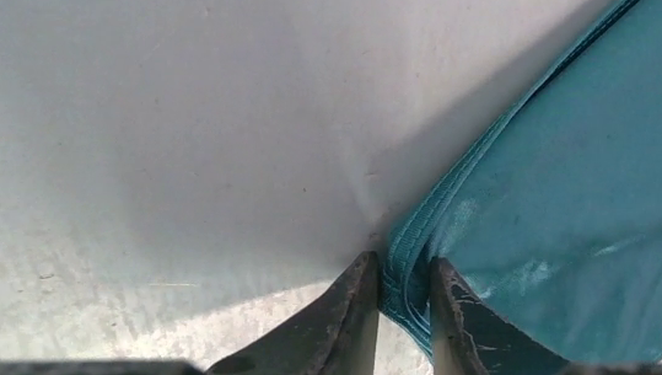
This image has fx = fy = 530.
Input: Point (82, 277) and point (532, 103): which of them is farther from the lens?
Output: Point (532, 103).
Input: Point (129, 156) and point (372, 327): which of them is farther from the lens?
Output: Point (372, 327).
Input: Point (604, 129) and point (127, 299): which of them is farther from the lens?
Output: Point (604, 129).
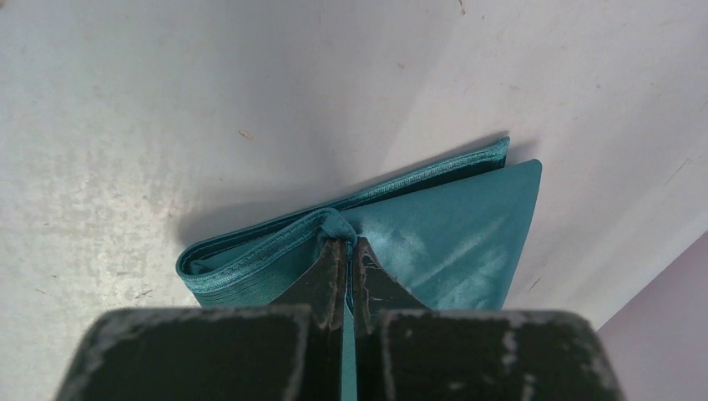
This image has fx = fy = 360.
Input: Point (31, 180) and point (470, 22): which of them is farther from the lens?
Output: Point (470, 22).
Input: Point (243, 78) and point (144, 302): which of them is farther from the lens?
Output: Point (144, 302).
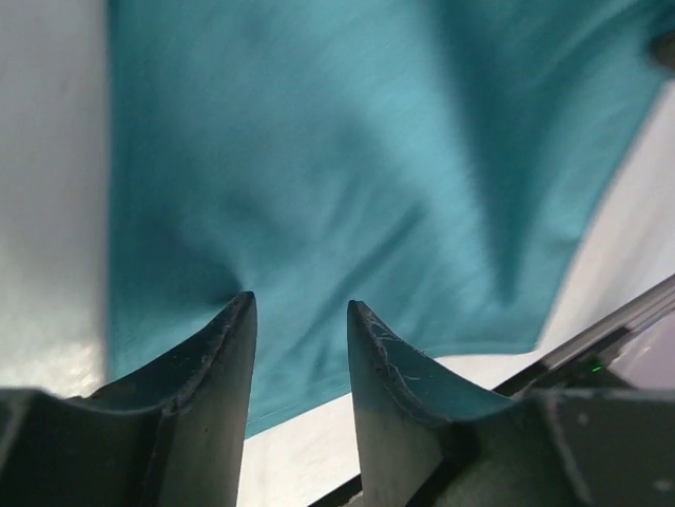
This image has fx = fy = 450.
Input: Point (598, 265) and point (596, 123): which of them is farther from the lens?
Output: Point (598, 265).
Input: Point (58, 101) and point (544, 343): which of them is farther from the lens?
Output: Point (544, 343).
